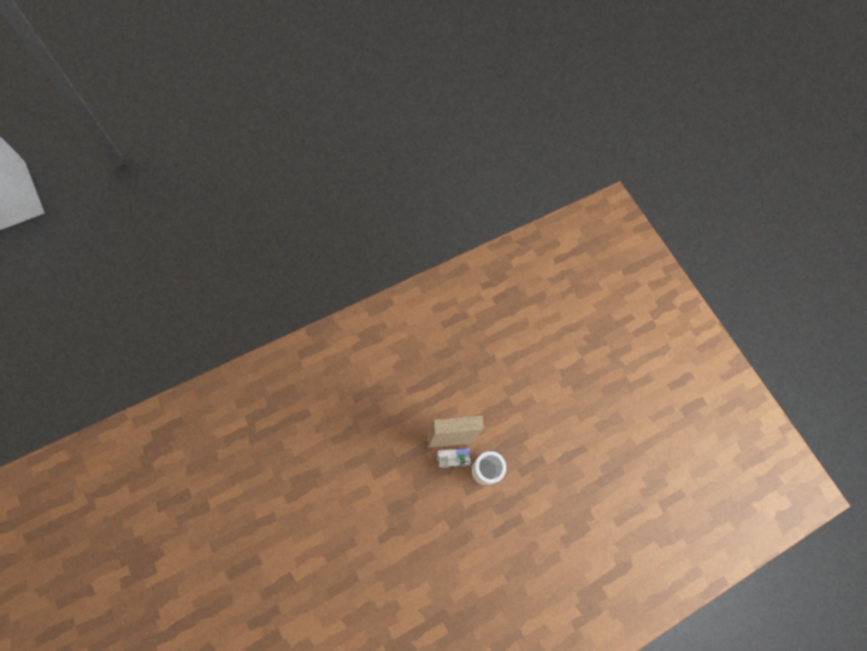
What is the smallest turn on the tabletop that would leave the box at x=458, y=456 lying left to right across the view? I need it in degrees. 4
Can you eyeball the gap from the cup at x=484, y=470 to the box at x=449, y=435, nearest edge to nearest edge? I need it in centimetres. 2.8
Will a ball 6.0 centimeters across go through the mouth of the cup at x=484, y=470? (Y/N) N
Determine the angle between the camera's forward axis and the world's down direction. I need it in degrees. 20
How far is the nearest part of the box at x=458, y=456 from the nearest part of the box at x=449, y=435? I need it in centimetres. 0.9
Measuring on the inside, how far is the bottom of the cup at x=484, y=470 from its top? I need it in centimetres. 6.1
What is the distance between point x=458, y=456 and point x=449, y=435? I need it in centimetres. 10.6
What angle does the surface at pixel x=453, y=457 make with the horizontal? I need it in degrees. 0
